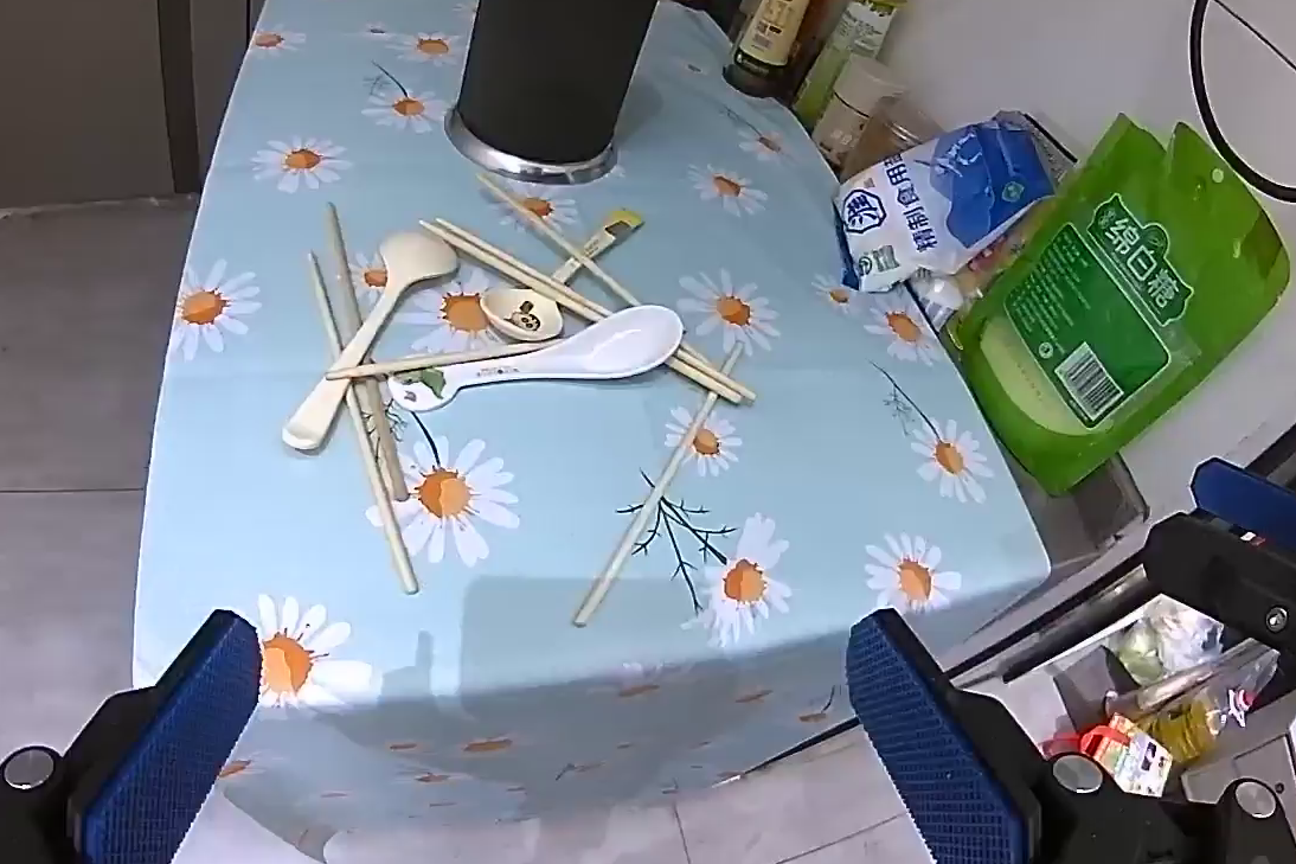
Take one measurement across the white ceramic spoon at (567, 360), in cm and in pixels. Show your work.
Actual size ≈ 13.7 cm
Edge pixels: (406, 409), (683, 326)
Size in the image = √((683 − 406)² + (409 − 326)²) = 289 px
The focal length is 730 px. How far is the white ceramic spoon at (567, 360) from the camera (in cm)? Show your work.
Distance from the camera = focal length × actual size ÷ size in the image = 730 × 13.7 ÷ 289 = 34.6 cm
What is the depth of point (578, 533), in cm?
30.5
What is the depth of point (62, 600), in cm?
99.8
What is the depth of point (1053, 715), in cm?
130.1
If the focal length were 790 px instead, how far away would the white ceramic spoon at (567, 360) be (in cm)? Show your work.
Distance from the camera = focal length × actual size ÷ size in the image = 790 × 13.7 ÷ 289 = 37.4 cm
